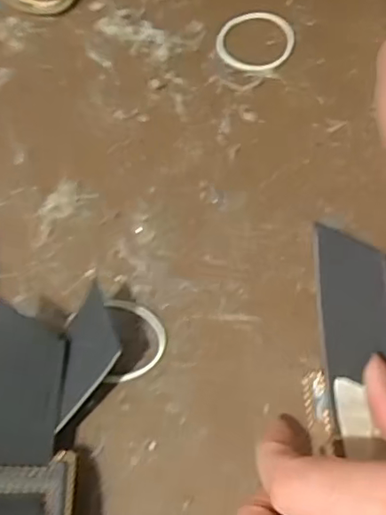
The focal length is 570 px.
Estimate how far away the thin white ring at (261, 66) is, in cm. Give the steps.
Edge pixels: (215, 44), (295, 44)
Actual size ≈ 4.4 cm
Apparent size = 295 - 215 = 80 px
Distance from the camera = focal length × actual size / apparent size = 570 × 4.4 / 80 = 31.4 cm
